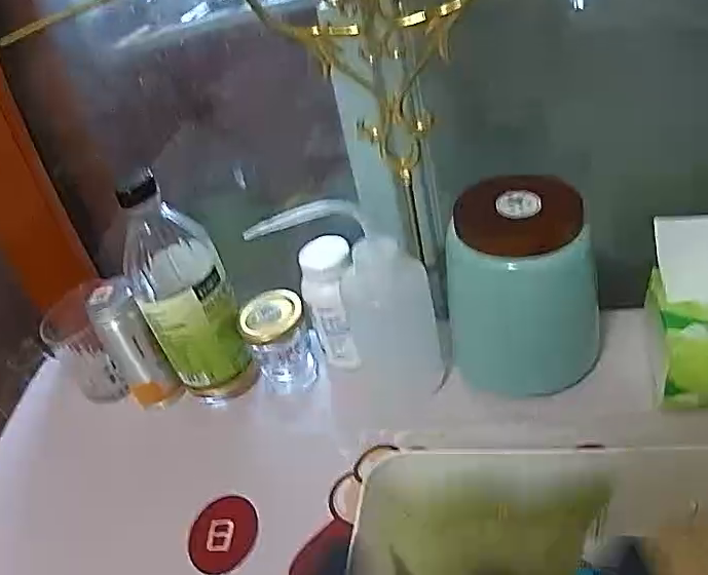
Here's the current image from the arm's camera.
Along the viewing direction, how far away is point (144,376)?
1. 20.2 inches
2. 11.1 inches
1.
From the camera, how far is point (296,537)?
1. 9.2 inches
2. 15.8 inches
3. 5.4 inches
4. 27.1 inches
2.
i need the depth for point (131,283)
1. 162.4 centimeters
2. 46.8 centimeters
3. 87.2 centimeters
2.
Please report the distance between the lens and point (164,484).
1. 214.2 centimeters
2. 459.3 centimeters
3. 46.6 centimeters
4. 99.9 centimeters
3.
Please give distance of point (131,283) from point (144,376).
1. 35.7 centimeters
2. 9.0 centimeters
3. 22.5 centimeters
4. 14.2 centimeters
2.
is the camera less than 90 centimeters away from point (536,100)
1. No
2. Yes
2.
